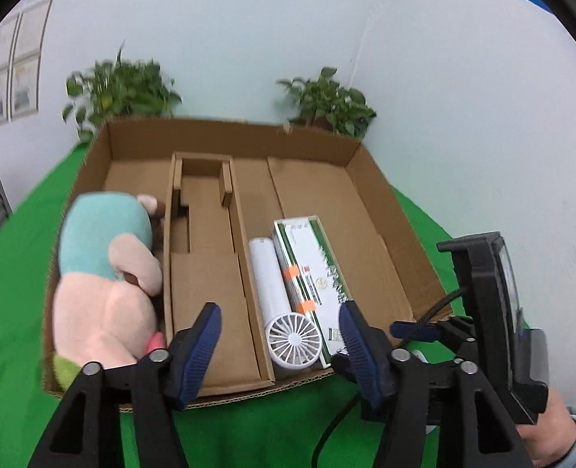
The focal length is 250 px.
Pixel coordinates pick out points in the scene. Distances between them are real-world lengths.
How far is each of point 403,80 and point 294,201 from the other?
39.67 inches

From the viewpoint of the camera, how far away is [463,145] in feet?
2.284

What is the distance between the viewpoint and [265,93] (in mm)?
1212

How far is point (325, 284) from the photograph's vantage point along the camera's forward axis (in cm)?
28.0

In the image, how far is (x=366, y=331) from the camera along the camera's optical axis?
0.089 meters

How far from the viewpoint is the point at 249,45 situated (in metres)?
1.002

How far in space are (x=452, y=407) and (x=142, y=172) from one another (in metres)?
0.418

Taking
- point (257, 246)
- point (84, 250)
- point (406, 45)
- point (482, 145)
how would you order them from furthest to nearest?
point (406, 45), point (482, 145), point (257, 246), point (84, 250)

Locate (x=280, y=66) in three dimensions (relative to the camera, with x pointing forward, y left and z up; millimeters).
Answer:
(1131, 31, 910)

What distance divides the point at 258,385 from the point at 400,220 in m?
0.337

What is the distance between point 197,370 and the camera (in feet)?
0.250

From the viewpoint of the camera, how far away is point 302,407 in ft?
0.688

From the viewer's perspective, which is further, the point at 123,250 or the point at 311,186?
the point at 311,186

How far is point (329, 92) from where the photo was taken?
1.098 m

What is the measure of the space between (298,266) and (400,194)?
0.720m

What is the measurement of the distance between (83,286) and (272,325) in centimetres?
16.9

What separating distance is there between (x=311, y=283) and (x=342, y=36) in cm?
148.2

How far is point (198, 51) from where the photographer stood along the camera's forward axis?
0.939m

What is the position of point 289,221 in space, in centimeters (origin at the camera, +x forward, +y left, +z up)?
(31.8, -0.2, 1.5)

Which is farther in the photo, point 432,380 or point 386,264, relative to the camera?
point 386,264

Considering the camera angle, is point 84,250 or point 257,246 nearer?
point 84,250

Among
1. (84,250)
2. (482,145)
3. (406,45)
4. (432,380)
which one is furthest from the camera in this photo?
(406,45)

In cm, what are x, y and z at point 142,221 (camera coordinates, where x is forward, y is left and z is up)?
(19.9, 13.2, 1.2)
